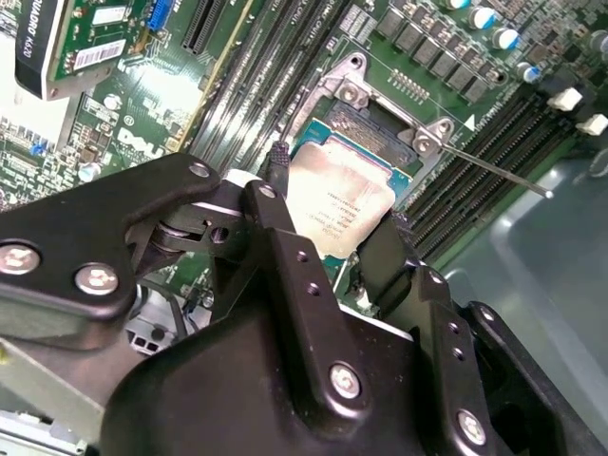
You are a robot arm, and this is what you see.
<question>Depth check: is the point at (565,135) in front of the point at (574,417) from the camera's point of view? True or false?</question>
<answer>False</answer>
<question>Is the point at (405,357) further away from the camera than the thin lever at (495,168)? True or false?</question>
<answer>False</answer>
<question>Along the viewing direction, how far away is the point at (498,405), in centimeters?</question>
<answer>9.5 cm</answer>
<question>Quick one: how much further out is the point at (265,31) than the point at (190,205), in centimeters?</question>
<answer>7.2 cm</answer>
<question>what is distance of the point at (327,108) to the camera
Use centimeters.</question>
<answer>18.8 cm</answer>
